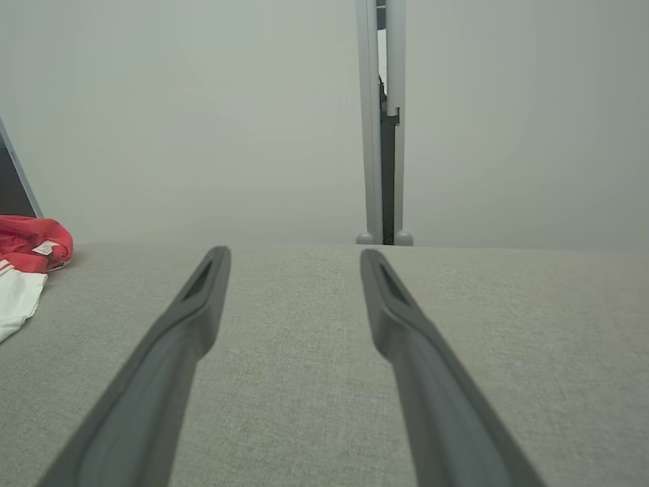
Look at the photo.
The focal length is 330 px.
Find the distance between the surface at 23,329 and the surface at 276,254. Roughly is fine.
29 cm
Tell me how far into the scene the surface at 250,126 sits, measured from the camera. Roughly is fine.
75 cm
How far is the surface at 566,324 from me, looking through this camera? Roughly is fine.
27 cm
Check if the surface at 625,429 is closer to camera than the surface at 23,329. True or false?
True
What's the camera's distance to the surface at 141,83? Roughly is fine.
77 cm
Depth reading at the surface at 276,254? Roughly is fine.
44 cm
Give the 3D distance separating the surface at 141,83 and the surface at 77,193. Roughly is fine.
43 cm
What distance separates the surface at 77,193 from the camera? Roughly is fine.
96 cm
